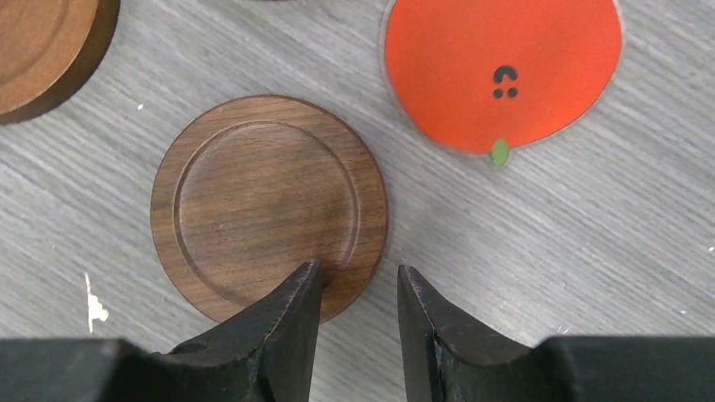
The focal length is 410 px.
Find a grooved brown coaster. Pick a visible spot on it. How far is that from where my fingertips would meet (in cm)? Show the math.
Where the fingertips would meet: pixel (356, 274), depth ~ 14.9 cm
Grooved brown coaster: pixel (269, 201), depth ~ 15.2 cm
Forward = object depth - fingertip depth = 15.2 - 14.9 = 0.3 cm
Right of the fingertips ~ -3.3 cm
Down from the fingertips ~ -2.7 cm
Total distance = sqrt(forward**2 + right**2 + down**2) = sqrt(0.3**2 + (-3.3)**2 + (-2.7)**2) = 4.3 cm
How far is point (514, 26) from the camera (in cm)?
14.8
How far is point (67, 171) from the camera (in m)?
0.160
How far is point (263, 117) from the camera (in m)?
0.149
